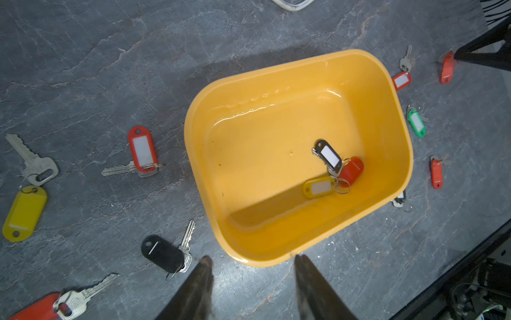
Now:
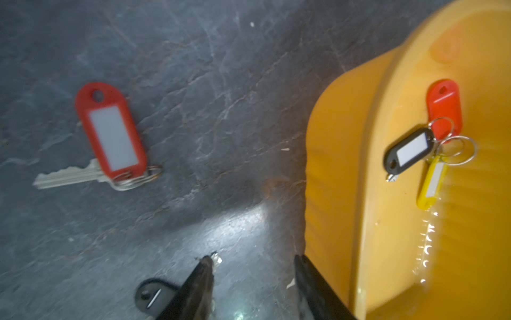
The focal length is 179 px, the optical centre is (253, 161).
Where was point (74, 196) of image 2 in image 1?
[118, 180]
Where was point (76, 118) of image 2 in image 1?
[126, 142]
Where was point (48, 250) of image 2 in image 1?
[99, 211]
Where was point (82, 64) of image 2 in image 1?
[133, 119]
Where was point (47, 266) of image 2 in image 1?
[97, 221]
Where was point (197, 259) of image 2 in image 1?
[181, 224]
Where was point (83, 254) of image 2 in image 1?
[117, 215]
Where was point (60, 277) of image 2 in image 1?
[101, 229]
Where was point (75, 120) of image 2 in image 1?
[125, 143]
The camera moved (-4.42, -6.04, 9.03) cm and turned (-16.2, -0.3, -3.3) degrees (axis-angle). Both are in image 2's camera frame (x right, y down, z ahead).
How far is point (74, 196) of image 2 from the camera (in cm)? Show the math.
Same point in image 1: (118, 180)
Lens distortion: small
Without the rotation = (118, 180) rotated by (16.2, 0.3, 3.3) degrees = (118, 121)
Disparity in y = 121 - 196 = -75 px
Pixels from centre = 121 - 161 = -40 px
Depth = (focal length * move down - pixels from centre * move ahead) / disparity = (179 * (-6.04) - (-40) * 9.03) / (-75) = (-1081.16 - (-361.2)) / (-75) = -719.96 / (-75) = 9.6 cm
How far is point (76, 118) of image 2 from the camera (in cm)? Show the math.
Same point in image 1: (126, 142)
Lens distortion: small
Without the rotation = (126, 142) rotated by (16.2, 0.3, 3.3) degrees = (120, 80)
Disparity in x = 120 - 76 = 44 px
Pixels from centre = 120 - 253 = -133 px
Depth = (focal length * move right - pixels from centre * move ahead) / disparity = (179 * (-4.42) - (-133) * 9.03) / 44 = (-791.18 - (-1200.99)) / 44 = 409.81 / 44 = 9.3 cm
